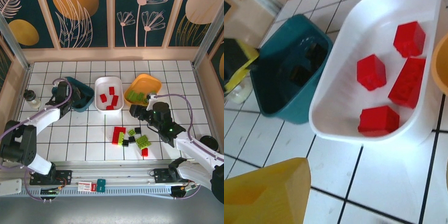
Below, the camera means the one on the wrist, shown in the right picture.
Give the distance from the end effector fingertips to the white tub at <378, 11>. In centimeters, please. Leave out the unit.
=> 34.2
